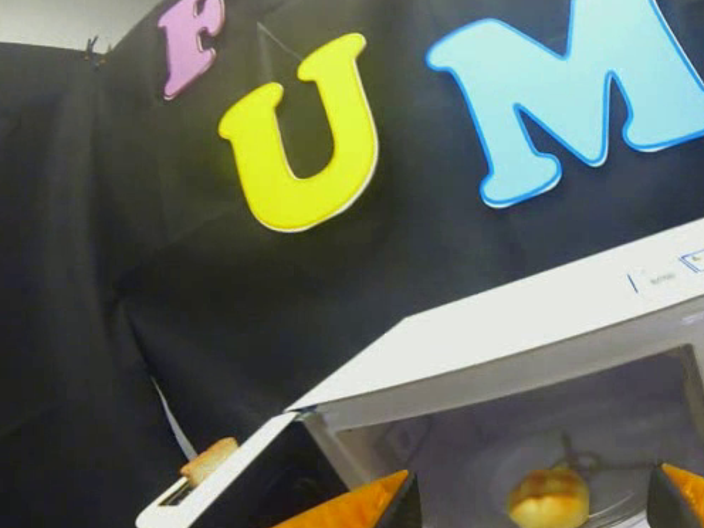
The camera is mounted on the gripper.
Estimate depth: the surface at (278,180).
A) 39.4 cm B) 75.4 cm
B

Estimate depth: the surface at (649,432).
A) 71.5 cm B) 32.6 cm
B

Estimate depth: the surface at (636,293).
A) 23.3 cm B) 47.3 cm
A

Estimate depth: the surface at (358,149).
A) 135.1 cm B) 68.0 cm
B

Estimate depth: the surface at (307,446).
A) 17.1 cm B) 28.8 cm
B

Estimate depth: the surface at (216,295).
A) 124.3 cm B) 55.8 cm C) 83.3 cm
C

